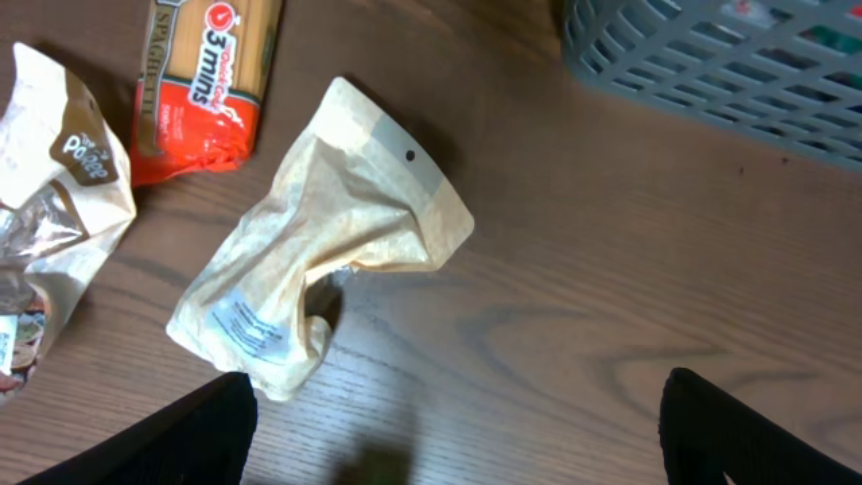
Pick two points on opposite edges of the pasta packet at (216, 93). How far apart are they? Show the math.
True size: about 7.7 cm
Edge pixels: (139, 81), (260, 101)
Size in the image = sqrt((260 - 139)^2 + (101 - 81)^2) = 123 px
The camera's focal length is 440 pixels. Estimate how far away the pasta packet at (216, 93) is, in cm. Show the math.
Depth = focal length * true size / size in the image = 440 * 7.7 / 123 = 27.5 cm
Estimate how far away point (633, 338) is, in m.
0.348
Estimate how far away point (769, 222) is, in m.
0.355
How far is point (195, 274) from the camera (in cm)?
32.5
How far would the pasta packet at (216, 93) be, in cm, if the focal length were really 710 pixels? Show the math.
Depth = focal length * true size / size in the image = 710 * 7.7 / 123 = 44.4 cm
